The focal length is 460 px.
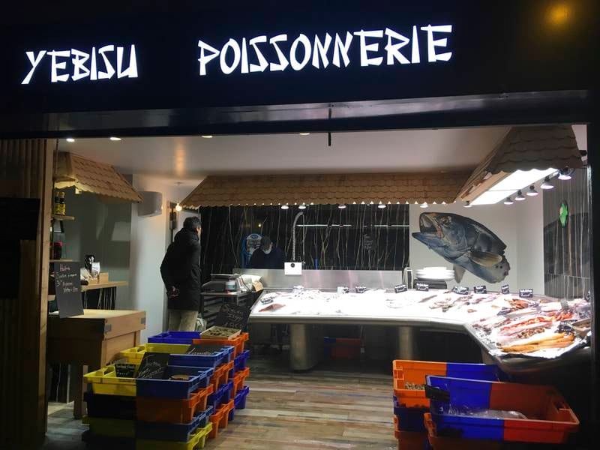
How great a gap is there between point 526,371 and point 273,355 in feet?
16.3

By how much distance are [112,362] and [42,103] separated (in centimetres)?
274

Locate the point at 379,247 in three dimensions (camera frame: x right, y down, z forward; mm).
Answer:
(1598, 443, 9195)

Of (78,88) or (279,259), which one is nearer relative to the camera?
(78,88)

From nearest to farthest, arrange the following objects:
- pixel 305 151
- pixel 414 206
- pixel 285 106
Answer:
pixel 285 106 < pixel 305 151 < pixel 414 206

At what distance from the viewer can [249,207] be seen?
32.7 ft

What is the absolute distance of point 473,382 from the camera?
3.05m

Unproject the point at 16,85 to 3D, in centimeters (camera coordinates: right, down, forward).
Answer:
(-153, -75, 247)

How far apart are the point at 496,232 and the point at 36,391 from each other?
23.8 ft

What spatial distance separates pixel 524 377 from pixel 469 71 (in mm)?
2098

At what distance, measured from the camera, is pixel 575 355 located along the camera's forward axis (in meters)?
2.83

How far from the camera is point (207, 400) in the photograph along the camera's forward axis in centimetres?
400

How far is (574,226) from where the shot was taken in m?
5.33

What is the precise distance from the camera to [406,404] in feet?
10.6

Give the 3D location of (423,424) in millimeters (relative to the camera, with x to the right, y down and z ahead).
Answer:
(866, 1403, 3225)

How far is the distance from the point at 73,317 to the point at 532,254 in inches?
254

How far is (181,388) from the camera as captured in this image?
3.42 meters

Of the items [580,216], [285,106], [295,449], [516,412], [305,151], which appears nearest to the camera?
[285,106]

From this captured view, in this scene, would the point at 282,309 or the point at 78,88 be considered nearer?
the point at 78,88

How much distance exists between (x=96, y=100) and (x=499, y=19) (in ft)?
6.60

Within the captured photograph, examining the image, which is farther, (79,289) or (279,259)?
(279,259)

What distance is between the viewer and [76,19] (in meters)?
2.64

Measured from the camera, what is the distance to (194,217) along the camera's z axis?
241 inches
